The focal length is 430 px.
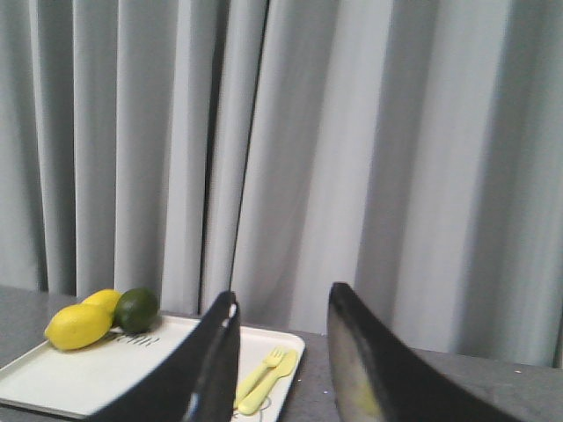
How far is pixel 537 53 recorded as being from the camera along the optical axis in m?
0.656

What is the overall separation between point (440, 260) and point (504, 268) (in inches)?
4.02

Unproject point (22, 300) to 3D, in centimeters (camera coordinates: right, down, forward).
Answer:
(-48.8, 18.9, 83.1)

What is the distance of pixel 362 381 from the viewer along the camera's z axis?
2.89 inches

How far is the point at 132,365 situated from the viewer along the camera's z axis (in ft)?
2.010

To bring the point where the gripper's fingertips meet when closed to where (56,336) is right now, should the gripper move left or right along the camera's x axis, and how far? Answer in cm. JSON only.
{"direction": "left", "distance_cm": 32.0}

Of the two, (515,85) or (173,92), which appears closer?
(515,85)

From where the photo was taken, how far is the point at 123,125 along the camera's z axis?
76.9 cm

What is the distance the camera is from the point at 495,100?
654 millimetres

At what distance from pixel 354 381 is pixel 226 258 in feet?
2.324

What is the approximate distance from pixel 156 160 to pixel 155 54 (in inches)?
7.40

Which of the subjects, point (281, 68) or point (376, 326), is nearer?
point (376, 326)

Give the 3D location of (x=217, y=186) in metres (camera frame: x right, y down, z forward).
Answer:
(-0.107, -0.025, 0.760)

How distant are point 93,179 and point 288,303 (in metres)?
0.439

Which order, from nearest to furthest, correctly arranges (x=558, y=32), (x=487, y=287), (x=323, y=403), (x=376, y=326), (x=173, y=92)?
(x=376, y=326) → (x=323, y=403) → (x=558, y=32) → (x=487, y=287) → (x=173, y=92)

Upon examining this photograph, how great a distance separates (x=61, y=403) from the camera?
0.523 metres

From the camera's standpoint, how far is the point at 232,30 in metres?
0.713

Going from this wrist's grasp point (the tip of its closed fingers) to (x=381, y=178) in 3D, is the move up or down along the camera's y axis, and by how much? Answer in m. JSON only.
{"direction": "up", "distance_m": 0.069}

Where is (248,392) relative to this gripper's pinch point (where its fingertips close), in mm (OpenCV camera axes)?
(-42, 214, 442)

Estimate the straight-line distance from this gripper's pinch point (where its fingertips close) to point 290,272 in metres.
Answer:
0.700

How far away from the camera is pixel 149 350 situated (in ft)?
2.154

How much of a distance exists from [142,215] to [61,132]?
8.75 inches

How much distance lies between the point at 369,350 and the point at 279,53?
67.4cm

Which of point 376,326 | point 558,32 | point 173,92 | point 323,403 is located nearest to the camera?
point 376,326

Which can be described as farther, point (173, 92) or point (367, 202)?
point (173, 92)

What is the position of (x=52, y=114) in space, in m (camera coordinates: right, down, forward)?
(-0.421, -0.160, 0.812)

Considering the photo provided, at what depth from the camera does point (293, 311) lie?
2.681ft
